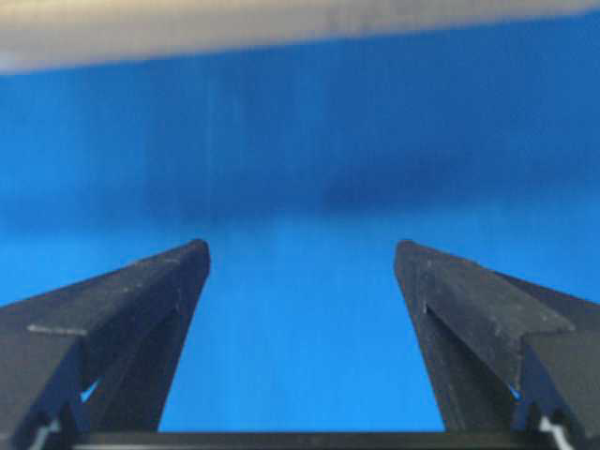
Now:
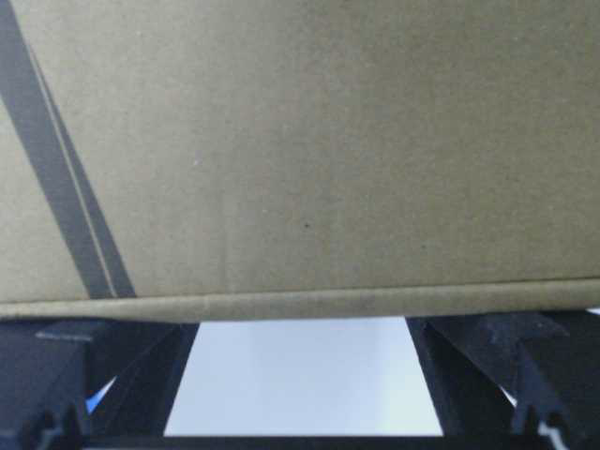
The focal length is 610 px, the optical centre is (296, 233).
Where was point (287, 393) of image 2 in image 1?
out of view
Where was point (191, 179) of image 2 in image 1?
out of view
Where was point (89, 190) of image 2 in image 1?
out of view
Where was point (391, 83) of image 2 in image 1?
out of view
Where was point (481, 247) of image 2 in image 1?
out of view
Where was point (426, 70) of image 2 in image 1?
out of view
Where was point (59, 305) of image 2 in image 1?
out of view
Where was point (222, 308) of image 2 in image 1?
out of view
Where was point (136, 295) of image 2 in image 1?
out of view
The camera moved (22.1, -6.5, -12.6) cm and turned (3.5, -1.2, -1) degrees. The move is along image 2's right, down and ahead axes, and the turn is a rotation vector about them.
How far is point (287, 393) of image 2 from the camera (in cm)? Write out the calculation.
In image 1: out of view, so can't triangulate
Estimated depth ~ 32.9 cm
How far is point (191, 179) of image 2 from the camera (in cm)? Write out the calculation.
In image 1: out of view, so can't triangulate
Estimated depth ~ 9.1 cm
